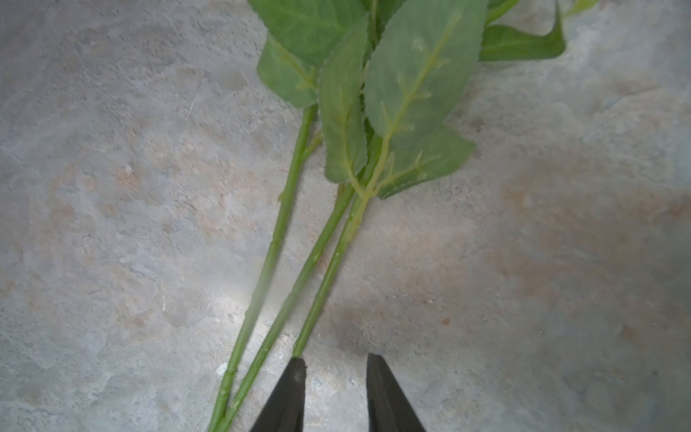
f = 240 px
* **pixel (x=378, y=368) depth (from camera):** 8.4 cm
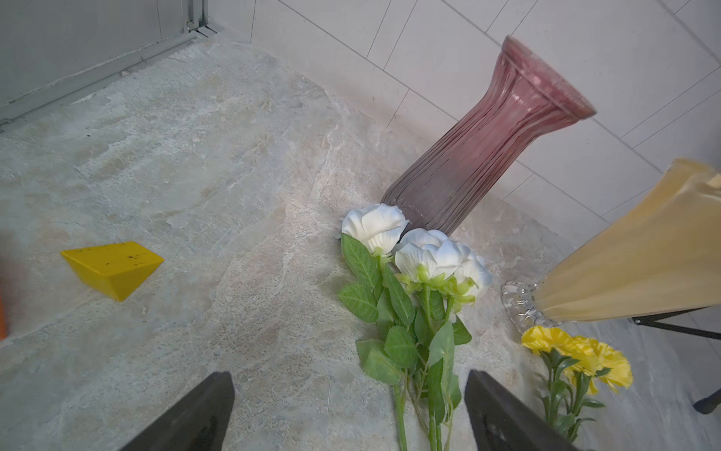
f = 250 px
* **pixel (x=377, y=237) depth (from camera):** 25.9 cm
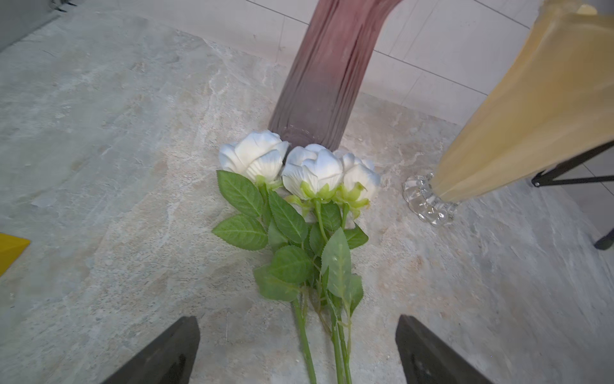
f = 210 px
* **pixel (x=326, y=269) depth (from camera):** 20.2 cm
